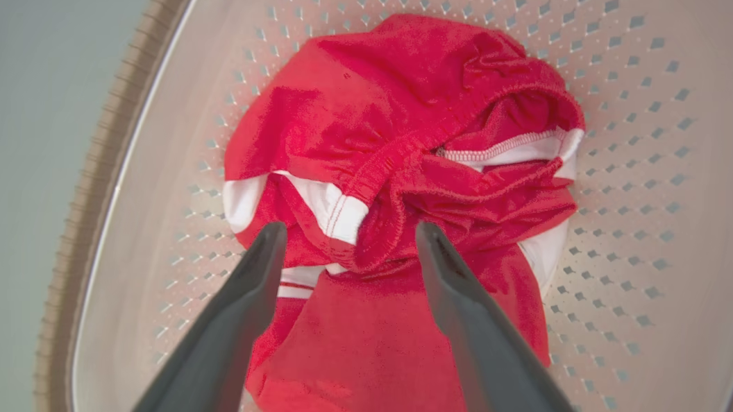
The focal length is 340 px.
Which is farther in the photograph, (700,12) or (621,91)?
(621,91)

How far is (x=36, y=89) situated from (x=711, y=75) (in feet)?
1.552

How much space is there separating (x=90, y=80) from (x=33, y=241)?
15.6 cm

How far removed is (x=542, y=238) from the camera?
0.187 meters

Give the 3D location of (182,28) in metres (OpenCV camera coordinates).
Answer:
(-0.084, -0.081, 0.151)

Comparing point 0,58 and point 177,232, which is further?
point 0,58

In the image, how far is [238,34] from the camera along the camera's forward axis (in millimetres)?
179

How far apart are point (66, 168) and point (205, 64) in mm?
228

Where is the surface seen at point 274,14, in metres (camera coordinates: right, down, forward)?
(-0.052, -0.109, 0.189)

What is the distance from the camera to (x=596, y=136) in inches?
6.81

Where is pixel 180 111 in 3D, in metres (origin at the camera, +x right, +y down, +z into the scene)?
(-0.093, -0.047, 0.167)

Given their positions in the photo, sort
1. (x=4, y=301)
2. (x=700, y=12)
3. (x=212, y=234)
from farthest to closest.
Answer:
(x=4, y=301) > (x=212, y=234) > (x=700, y=12)

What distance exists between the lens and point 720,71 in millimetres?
112

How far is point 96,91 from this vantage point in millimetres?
293

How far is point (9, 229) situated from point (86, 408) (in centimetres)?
27.3

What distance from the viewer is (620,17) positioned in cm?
14.4

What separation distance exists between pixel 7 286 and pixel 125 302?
256mm

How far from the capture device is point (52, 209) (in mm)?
293

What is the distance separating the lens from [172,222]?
180 millimetres

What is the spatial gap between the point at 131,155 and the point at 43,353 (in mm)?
88

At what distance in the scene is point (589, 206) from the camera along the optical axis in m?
0.173

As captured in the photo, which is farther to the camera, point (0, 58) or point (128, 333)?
point (0, 58)

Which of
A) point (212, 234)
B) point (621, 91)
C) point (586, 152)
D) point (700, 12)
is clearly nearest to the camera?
point (700, 12)
